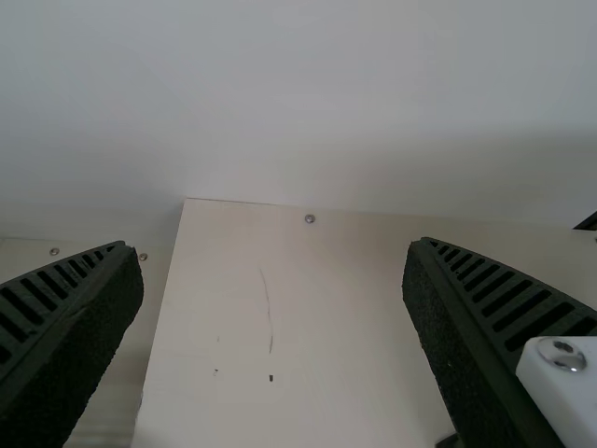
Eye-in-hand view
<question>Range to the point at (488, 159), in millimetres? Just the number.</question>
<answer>426</answer>
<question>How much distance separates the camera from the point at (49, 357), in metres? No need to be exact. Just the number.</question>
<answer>0.07</answer>
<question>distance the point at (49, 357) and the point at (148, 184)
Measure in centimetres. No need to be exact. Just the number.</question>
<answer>43</answer>
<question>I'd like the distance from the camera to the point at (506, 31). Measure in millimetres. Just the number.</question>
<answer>303</answer>
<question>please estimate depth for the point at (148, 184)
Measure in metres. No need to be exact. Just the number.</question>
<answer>0.47</answer>
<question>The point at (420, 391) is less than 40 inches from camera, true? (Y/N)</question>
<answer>Y</answer>
